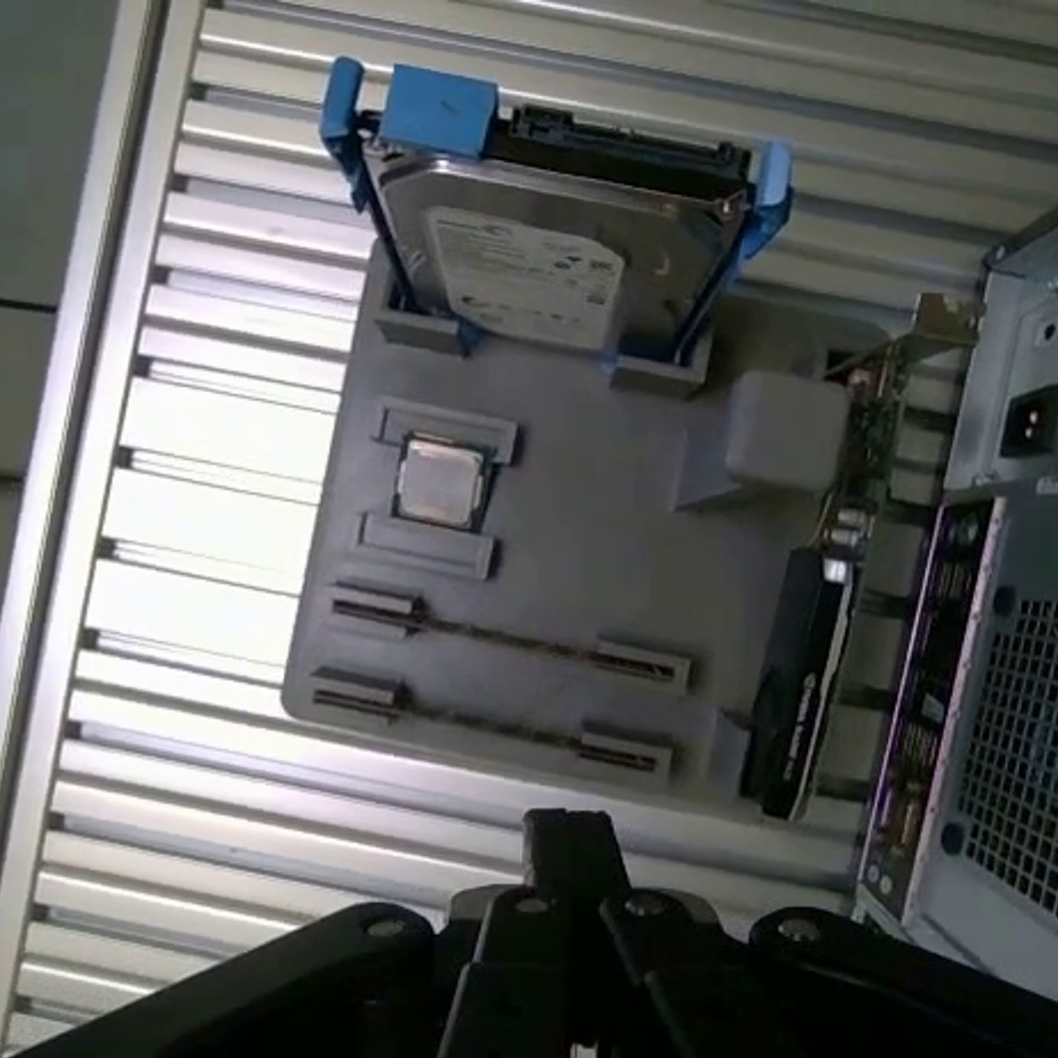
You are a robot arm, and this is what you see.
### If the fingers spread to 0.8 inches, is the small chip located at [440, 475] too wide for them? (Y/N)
Y.

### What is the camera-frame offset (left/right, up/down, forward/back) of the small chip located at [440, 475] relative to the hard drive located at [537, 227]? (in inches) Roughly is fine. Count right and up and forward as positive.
-1, -2, 4

